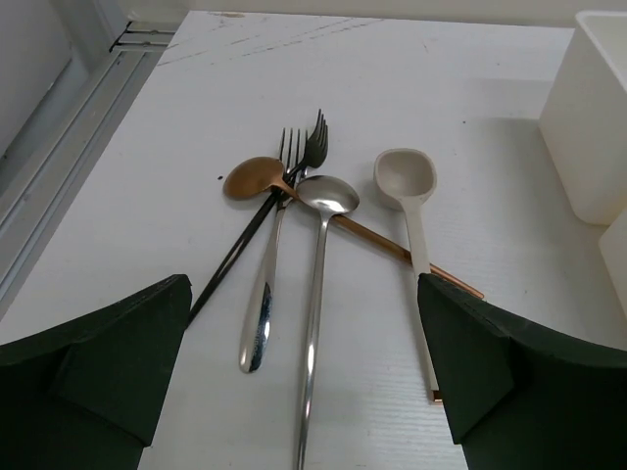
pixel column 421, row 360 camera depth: 8.8 inches
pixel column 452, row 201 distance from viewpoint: 11.7 inches
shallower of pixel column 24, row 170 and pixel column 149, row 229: pixel column 149, row 229
